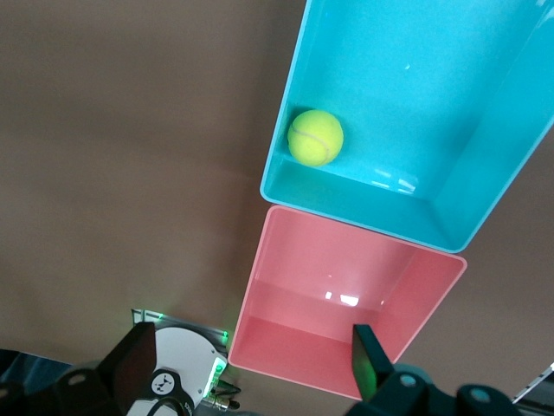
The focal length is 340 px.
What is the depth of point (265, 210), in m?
0.50
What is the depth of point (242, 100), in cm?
42.3
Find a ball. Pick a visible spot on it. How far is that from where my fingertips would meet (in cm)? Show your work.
Where the fingertips would meet: pixel (257, 331), depth: about 16.4 cm
Ball: pixel (316, 136), depth: about 37.2 cm
Ahead = object depth - fingertip depth = 37.2 - 16.4 = 20.8 cm
Right of the fingertips: about 5.2 cm
Down from the fingertips: about -14.1 cm
Distance = sqrt(ahead^2 + right^2 + down^2) = sqrt(20.8^2 + 5.2^2 + (-14.1)^2) = 25.7 cm
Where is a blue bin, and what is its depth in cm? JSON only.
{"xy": [437, 88], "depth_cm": 38.8}
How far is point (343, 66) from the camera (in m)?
0.39
